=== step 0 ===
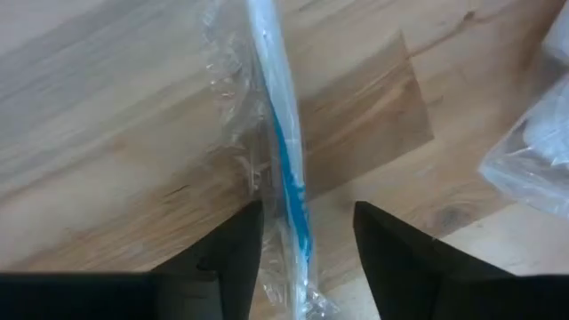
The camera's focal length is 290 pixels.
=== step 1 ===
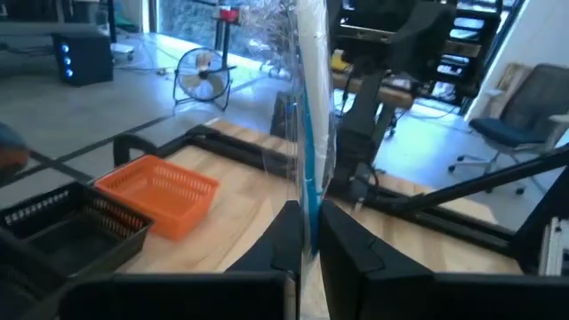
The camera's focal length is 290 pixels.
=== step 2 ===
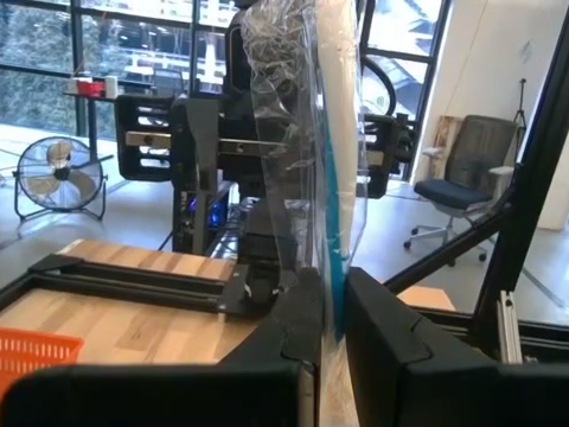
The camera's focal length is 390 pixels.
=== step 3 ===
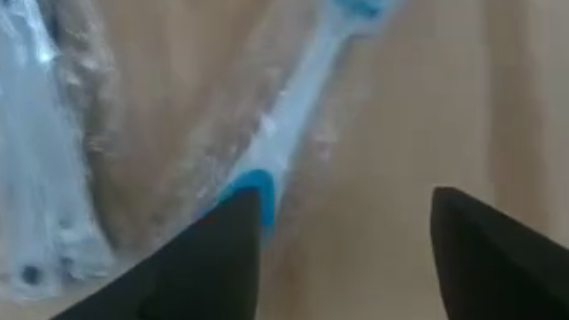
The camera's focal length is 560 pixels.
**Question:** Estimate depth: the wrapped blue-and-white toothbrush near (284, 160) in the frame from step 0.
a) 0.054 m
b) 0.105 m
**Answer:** b

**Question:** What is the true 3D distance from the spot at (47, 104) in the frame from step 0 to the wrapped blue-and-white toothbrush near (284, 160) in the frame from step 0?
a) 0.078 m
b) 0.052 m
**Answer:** a

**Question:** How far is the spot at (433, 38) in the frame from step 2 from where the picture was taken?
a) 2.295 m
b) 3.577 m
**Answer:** b

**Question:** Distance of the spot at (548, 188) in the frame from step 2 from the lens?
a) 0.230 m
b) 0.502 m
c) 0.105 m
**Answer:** b

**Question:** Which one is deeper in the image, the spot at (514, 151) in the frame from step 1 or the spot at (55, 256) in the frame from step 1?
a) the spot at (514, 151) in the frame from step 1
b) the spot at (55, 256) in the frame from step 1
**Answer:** a

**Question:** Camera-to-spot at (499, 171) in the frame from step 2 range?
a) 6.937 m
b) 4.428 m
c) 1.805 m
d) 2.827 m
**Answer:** d

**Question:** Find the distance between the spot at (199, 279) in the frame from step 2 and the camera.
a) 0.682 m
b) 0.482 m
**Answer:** a

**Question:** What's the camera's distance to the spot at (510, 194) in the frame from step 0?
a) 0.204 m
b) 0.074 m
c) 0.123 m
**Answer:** c

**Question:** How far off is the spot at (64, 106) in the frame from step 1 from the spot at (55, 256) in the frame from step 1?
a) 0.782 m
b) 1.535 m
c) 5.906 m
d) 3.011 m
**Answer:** d

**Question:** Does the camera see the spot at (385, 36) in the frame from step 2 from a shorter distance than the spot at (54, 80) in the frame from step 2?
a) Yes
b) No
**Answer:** a

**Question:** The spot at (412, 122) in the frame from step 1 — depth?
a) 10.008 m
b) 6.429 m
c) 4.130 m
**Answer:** c

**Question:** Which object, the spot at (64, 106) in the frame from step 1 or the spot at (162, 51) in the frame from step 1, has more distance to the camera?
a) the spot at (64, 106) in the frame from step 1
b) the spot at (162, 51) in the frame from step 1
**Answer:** b

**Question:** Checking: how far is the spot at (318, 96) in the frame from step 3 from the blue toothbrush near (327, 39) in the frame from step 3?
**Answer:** 0.013 m

